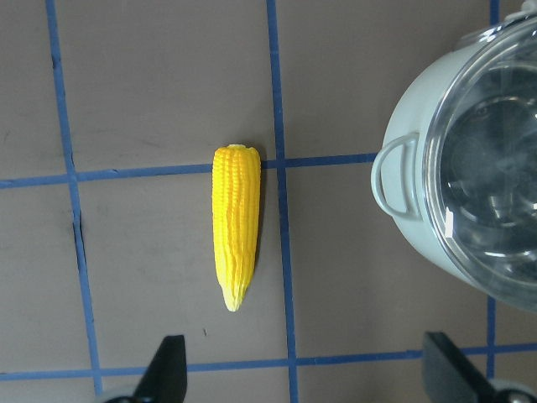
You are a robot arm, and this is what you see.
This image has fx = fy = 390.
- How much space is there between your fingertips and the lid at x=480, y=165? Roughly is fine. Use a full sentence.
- The gap between the jaw tips and the lid at x=480, y=165 is about 33 cm.
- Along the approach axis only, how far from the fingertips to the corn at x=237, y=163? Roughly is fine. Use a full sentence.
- Measured along the approach axis, the fingertips are short of the corn at x=237, y=163 by 24 cm.
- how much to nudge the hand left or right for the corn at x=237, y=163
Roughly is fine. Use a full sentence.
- The side offset from the fingertips to the corn at x=237, y=163 works out to 5 cm to the left.
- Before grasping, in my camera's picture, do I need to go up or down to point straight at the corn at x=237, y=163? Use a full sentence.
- Going by the hand-eye camera, the hand must shift toward the corn at x=237, y=163 up.
